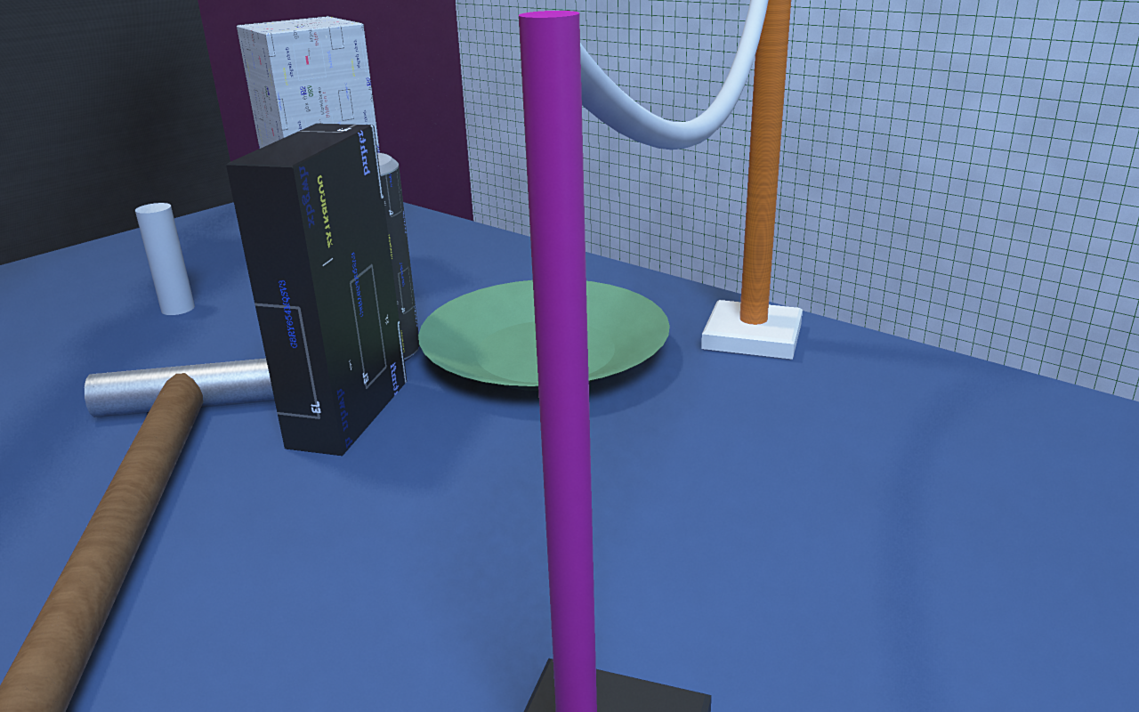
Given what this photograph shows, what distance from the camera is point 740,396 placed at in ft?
1.812

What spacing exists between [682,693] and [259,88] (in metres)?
0.543

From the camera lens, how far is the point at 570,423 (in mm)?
218

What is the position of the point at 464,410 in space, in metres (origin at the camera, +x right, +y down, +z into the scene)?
(-0.064, 0.033, 0.547)

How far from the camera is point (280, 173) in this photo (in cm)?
43.4

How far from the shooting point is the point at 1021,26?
28.19 inches

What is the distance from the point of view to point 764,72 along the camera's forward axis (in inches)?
21.08

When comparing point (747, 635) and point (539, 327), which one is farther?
point (747, 635)

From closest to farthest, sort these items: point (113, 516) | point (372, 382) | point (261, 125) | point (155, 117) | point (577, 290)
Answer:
point (577, 290) → point (113, 516) → point (372, 382) → point (261, 125) → point (155, 117)

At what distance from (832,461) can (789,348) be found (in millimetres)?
118

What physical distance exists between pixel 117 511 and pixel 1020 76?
0.719 meters

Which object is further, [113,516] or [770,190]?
[770,190]

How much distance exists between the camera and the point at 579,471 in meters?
0.225

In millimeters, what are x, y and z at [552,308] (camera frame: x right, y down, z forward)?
(-4, -11, 204)

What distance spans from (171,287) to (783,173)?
57.7cm

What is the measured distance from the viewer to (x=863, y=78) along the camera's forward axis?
815mm

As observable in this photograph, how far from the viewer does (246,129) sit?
364.2 cm
